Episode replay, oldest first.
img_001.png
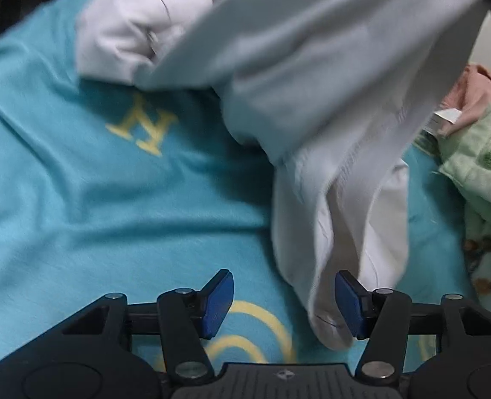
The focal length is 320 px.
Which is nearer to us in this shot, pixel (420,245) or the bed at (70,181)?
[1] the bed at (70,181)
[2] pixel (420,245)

1

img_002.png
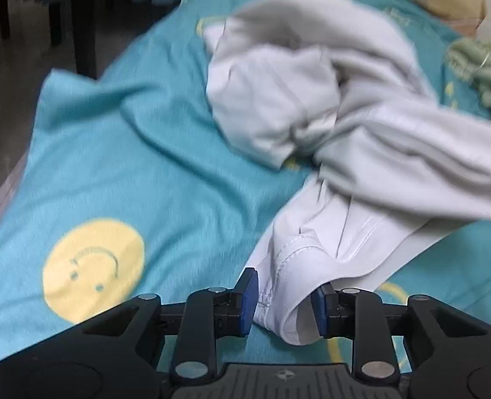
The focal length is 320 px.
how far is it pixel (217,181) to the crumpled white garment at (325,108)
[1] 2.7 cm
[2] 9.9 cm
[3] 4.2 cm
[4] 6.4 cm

2

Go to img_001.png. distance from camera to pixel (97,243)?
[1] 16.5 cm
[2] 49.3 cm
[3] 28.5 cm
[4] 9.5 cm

1

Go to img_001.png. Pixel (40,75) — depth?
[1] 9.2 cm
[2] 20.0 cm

2

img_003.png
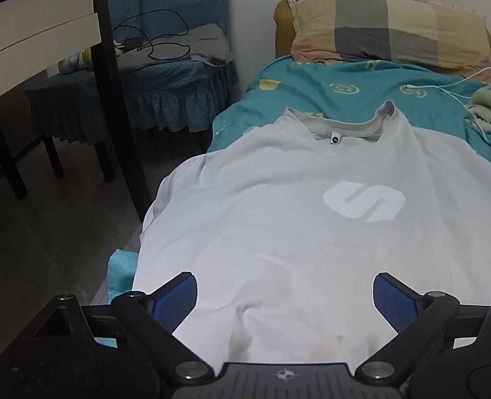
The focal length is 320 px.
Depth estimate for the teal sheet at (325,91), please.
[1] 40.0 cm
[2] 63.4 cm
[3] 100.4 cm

2

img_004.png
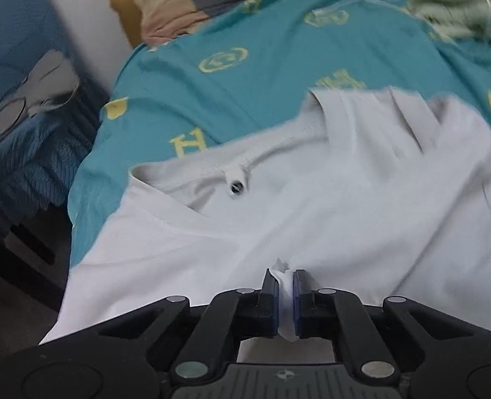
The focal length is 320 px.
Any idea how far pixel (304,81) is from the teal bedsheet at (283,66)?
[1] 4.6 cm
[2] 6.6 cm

1

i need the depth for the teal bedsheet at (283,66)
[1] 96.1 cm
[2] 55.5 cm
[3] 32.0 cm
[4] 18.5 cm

3

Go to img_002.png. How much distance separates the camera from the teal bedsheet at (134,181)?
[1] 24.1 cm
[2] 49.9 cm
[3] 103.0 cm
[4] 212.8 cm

1

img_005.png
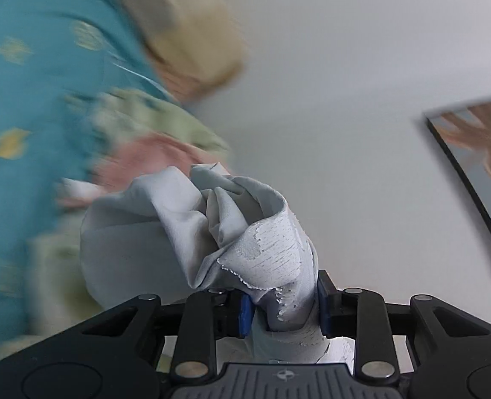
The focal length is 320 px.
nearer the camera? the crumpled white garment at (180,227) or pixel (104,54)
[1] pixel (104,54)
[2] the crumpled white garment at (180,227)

2

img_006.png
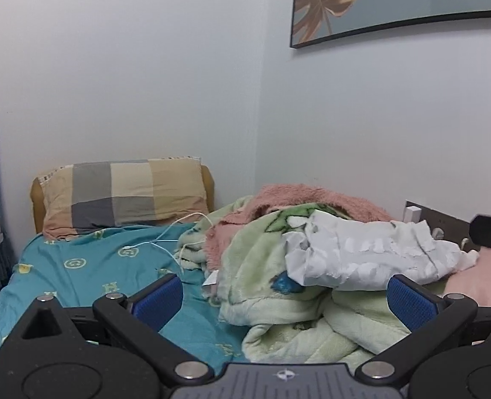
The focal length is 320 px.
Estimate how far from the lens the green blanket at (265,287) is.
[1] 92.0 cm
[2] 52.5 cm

2

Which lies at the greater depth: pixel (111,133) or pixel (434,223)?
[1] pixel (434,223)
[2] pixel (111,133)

2

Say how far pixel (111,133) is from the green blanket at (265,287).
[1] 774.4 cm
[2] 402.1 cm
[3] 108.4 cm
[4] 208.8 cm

3

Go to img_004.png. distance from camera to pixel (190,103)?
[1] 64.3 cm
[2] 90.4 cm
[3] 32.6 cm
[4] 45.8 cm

3

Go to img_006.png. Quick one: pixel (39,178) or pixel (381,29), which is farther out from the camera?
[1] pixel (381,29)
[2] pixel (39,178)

2

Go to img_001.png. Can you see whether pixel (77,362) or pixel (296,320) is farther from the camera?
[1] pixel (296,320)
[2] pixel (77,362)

1

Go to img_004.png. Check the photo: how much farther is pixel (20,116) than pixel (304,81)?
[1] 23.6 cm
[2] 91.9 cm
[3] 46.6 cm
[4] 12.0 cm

1

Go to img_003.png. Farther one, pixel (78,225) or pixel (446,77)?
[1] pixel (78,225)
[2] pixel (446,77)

1

